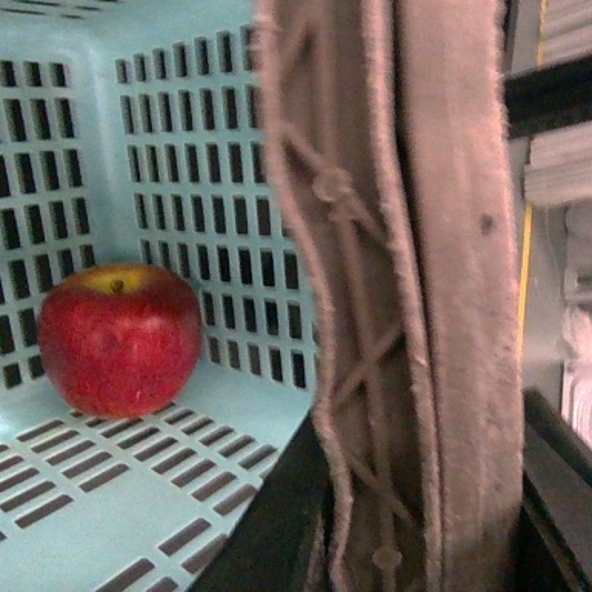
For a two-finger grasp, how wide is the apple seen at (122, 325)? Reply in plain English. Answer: Roughly 7.8 cm.
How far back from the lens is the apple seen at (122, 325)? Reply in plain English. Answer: The camera is 29.9 cm from the apple seen at (122, 325).
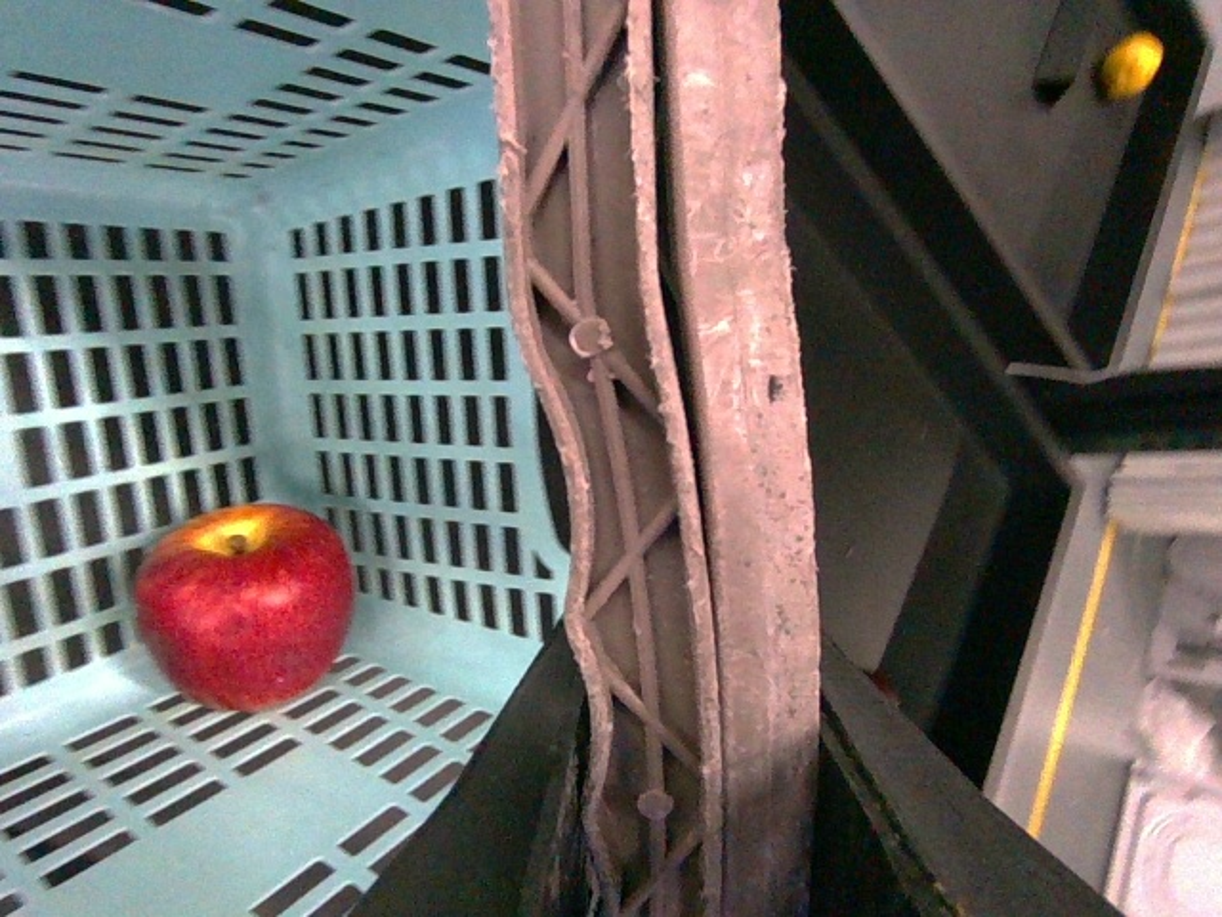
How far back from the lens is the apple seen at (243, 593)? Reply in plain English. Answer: The camera is 28.9 cm from the apple seen at (243, 593).
